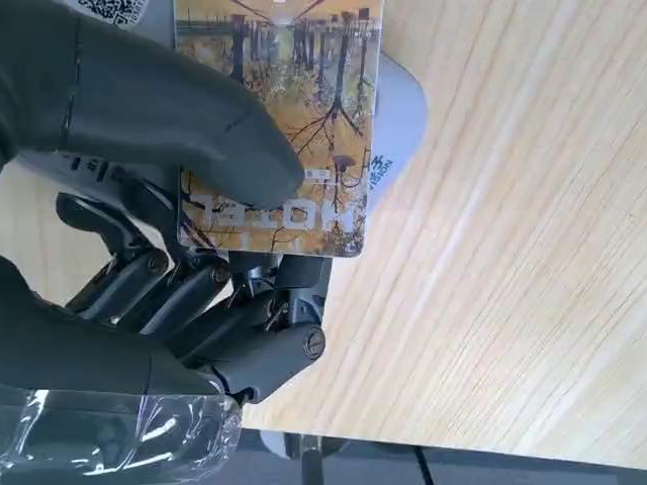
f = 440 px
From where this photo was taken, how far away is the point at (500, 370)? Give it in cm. 23.0
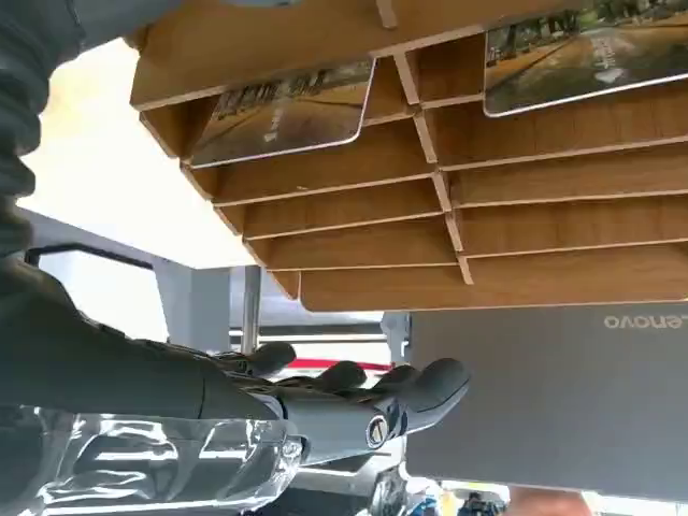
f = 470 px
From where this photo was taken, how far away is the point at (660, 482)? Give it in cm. 29.2
